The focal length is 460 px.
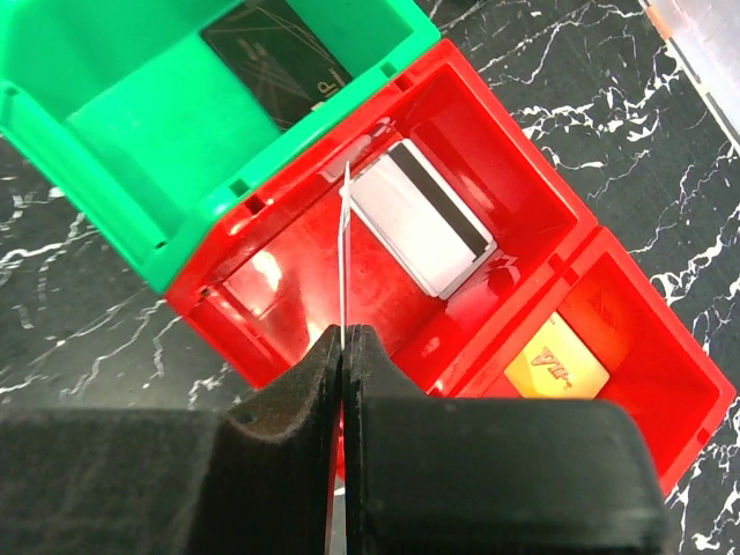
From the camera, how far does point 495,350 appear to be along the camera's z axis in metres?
0.205

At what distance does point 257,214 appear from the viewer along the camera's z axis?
189 millimetres

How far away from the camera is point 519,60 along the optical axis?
0.318 metres

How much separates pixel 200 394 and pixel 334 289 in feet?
0.309

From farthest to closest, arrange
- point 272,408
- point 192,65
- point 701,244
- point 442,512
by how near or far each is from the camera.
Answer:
point 701,244 > point 192,65 > point 272,408 > point 442,512

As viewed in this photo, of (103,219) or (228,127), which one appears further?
(228,127)

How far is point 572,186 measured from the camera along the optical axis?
1.044 feet

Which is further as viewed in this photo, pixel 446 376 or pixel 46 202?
pixel 46 202

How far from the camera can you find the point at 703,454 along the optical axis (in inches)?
12.71

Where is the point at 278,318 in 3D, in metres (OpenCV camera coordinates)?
(-0.053, 0.021, 0.259)

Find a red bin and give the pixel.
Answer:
(278, 260)

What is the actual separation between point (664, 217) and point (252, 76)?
0.305m

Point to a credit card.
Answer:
(345,237)

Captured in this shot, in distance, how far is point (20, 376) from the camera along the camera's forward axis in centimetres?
22.8

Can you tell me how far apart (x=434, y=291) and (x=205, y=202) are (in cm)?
15.0

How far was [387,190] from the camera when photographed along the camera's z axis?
280 mm

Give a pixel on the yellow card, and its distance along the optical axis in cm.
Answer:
(555,363), 29.6 cm

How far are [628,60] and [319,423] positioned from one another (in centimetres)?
38.4

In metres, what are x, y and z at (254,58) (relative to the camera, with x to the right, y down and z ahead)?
(-0.069, -0.133, 0.269)

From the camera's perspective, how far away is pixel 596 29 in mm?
337

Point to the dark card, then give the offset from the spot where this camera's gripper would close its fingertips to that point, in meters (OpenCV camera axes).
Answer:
(278, 52), offset (-0.048, -0.155, 0.123)

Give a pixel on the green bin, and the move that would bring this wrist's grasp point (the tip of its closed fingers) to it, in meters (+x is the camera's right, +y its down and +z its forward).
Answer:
(139, 150), offset (-0.120, -0.089, 0.101)
